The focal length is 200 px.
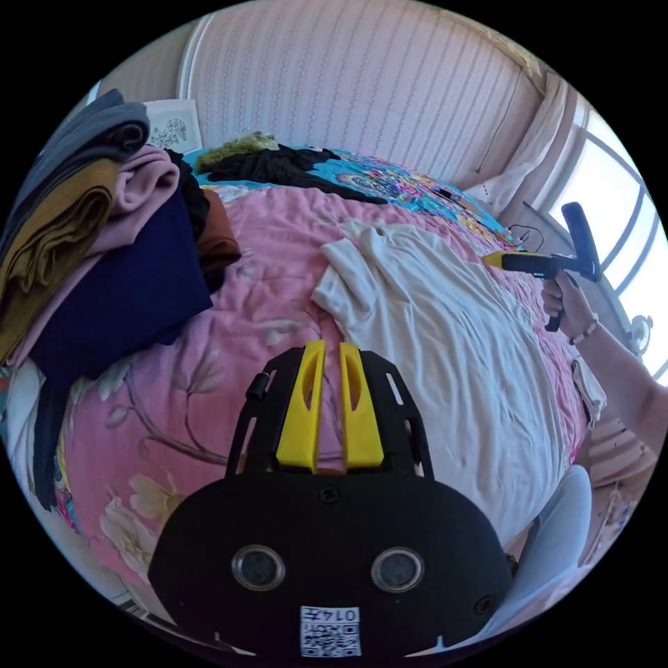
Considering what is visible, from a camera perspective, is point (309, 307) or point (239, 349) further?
point (309, 307)

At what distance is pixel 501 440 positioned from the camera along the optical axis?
0.210m

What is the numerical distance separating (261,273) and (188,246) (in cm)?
11.5

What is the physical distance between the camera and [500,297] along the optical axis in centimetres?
39.9

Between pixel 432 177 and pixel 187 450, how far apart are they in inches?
90.69

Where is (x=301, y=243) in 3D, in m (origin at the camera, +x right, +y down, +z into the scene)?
(-0.063, -0.170, 0.317)

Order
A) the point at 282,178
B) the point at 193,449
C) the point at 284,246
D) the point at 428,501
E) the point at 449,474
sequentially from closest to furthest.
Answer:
the point at 428,501
the point at 193,449
the point at 449,474
the point at 284,246
the point at 282,178

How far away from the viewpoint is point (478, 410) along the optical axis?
0.740 ft

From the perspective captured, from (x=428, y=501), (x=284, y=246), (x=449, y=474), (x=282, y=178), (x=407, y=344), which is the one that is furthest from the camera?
(x=282, y=178)

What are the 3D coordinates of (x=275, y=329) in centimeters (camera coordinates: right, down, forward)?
(-7.3, -1.3, 22.4)

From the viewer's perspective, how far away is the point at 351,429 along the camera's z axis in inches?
2.76

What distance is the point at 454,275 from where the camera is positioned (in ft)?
1.253

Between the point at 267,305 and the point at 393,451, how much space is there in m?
0.226

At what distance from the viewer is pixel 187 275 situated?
166 mm

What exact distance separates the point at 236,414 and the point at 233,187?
0.618 meters

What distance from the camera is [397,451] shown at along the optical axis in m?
0.062

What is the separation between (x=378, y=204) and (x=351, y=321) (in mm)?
490

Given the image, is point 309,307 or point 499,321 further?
point 499,321

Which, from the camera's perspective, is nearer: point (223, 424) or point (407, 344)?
point (223, 424)

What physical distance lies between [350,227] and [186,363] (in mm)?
393

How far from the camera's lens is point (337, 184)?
0.550 meters

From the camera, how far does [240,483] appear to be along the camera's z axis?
0.046 metres

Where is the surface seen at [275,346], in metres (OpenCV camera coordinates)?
(-0.070, 0.006, 0.213)
